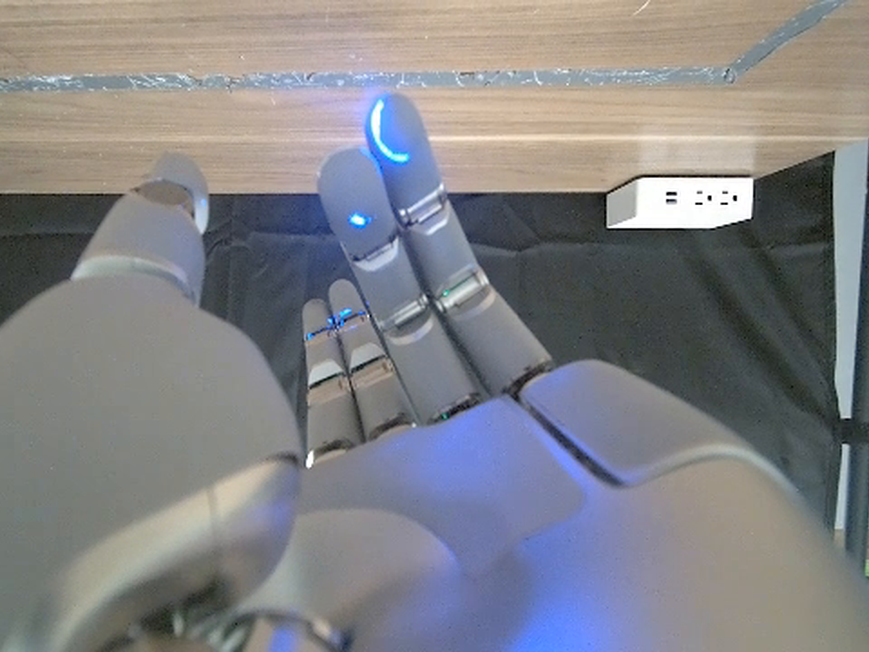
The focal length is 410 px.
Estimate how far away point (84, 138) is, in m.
0.377
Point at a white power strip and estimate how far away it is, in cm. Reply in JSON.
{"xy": [658, 201], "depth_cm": 47.8}
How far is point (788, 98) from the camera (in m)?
0.308
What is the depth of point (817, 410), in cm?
49.0
